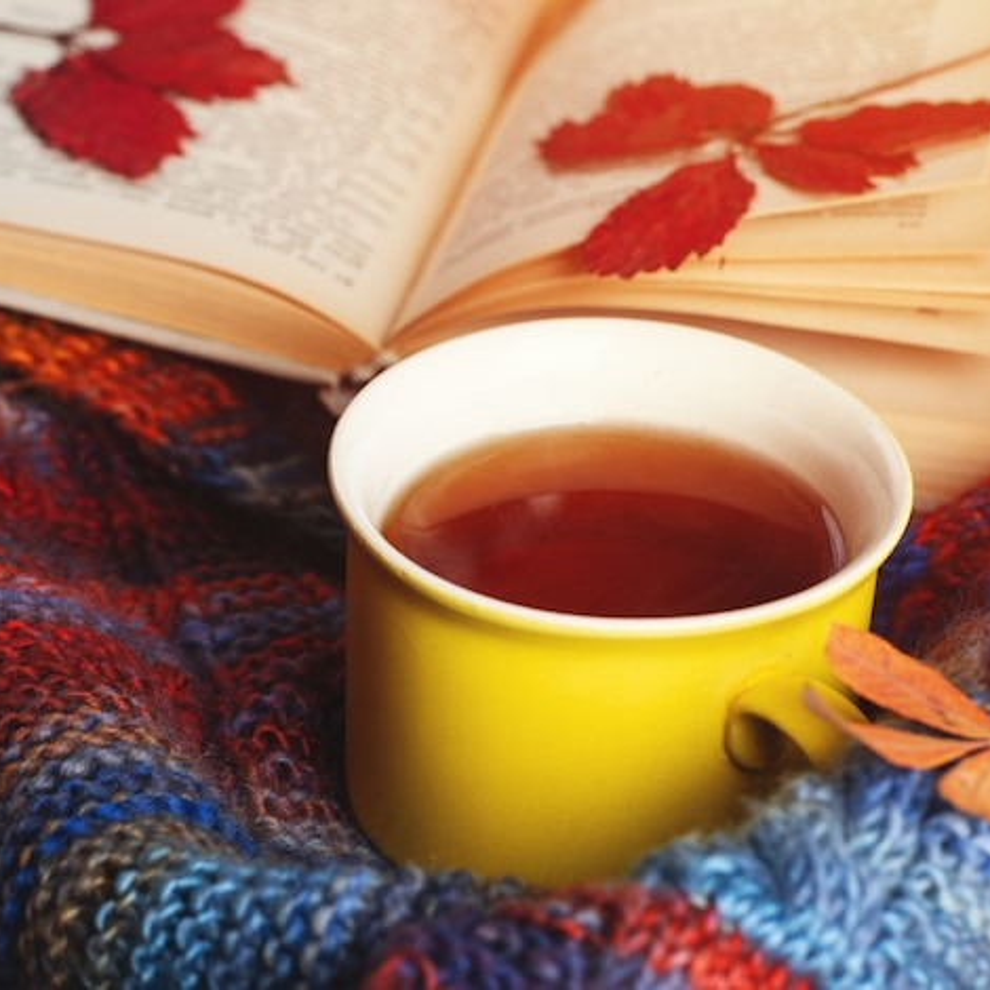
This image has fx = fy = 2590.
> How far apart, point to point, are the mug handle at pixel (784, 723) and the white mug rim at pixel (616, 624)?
About 3.2 centimeters, straight-line.
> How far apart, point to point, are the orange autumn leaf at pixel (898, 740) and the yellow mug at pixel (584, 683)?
About 5.2 centimeters, straight-line.
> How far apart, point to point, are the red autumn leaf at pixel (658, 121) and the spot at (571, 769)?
About 22.2 centimeters, straight-line.
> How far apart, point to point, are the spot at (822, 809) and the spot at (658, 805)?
About 4.6 centimeters, straight-line.
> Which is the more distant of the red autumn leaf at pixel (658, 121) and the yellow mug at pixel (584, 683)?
It would be the red autumn leaf.
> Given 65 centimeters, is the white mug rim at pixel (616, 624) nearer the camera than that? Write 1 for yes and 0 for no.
1
